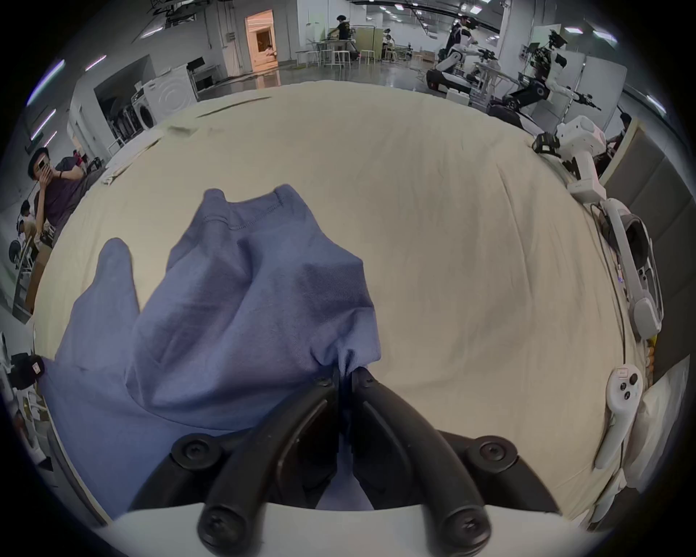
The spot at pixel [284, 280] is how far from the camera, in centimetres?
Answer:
12.0 centimetres
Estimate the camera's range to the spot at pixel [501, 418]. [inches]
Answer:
3.7 inches
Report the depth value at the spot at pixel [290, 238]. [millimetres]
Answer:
138 millimetres
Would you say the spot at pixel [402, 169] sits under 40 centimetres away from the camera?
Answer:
yes
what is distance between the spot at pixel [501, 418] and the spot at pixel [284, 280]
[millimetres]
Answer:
174 millimetres
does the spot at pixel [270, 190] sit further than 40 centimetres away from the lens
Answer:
no
